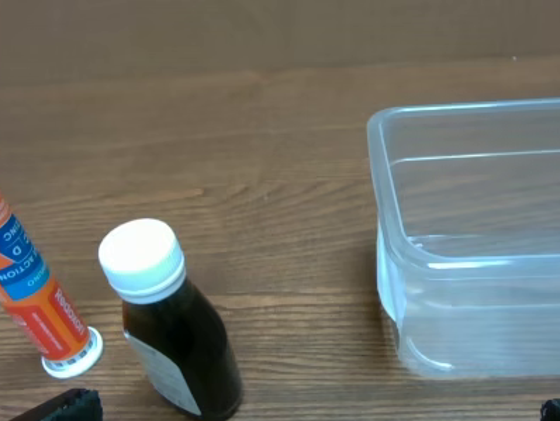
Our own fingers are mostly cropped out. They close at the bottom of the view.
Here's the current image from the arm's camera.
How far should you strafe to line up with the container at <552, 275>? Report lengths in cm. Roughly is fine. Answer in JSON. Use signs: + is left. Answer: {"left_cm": -10}
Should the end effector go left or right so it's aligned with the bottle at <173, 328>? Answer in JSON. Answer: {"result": "left"}
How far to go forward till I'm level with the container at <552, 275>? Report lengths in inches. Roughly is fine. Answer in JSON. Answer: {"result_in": 4}
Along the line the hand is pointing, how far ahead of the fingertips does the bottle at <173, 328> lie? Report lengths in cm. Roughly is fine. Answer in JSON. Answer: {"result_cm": 9}
